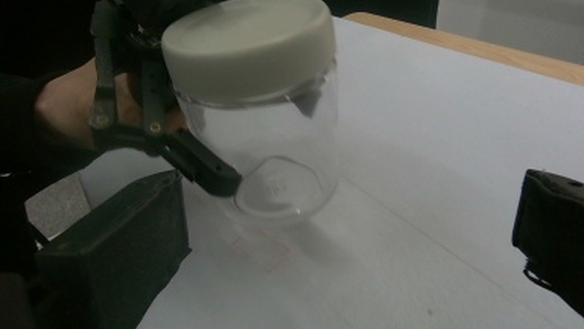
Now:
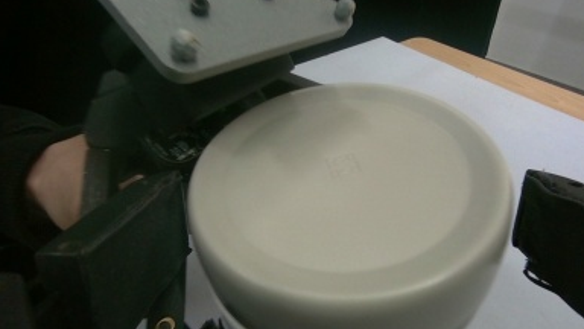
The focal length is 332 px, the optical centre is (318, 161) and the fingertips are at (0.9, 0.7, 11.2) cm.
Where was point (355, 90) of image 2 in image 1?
out of view
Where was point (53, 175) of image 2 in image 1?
[58, 95]
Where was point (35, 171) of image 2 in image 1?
[41, 98]
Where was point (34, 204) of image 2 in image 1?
[43, 121]
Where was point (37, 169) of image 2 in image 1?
[42, 97]
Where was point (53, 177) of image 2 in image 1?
[58, 96]
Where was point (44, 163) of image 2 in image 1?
[47, 92]
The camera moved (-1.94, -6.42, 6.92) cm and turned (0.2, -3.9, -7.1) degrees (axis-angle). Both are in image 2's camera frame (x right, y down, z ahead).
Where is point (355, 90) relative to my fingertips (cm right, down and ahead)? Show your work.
Same point in image 1: out of view, so can't triangulate
Estimated depth ≈ 10.1 cm
Right of the camera = (x − centre x) × depth / focal length = (355 − 318) × 10.1 / 332 = 1.1 cm
Down from the camera = (y − centre y) × depth / focal length = (90 − 161) × 10.1 / 332 = -2.2 cm
From the fingertips = (right, down, depth) − fingertips = (1.1, -2.2, 10.1) − (0.9, 0.7, 11.2) = (0.2, -2.9, -1.1) cm
Between the fingers? no
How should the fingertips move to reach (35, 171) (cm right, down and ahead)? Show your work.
Same point in image 1: (41, 98)
Lens distortion: small
Without the rotation = (41, 98) rotated by (-0.2, 3.9, 7.1) degrees = (87, 72)
Parallax in y = 72 − 171 = -99 px
Pixels from centre = 72 − 161 = -89 px
Depth = (focal length × move down − pixels from centre × move ahead) / parallax = (332 × (-6.42) − (-89) × 6.92) / (-99) = (-2131.44 − (-615.88)) / (-99) = -1515.56 / (-99) = 15.3 cm
Right of the camera ≈ -13.2 cm
Down from the camera ≈ 0.5 cm
From the fingertips = (right, down, depth) − fingertips = (-13.2, 0.5, 15.3) − (0.9, 0.7, 11.2) = (-14.1, -0.2, 4.1) cm
Between the fingers? no
